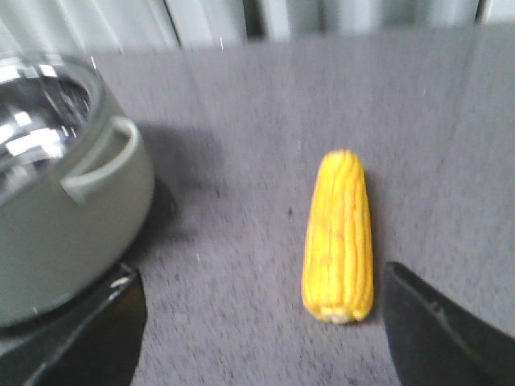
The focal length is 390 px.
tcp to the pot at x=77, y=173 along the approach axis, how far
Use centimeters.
17 centimeters
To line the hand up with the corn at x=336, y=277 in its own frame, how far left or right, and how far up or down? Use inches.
right 2 inches and down 3 inches
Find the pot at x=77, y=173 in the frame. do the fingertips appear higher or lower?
lower
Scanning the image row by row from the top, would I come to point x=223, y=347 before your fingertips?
no
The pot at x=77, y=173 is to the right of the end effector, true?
no
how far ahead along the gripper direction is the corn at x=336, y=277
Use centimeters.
14 centimeters
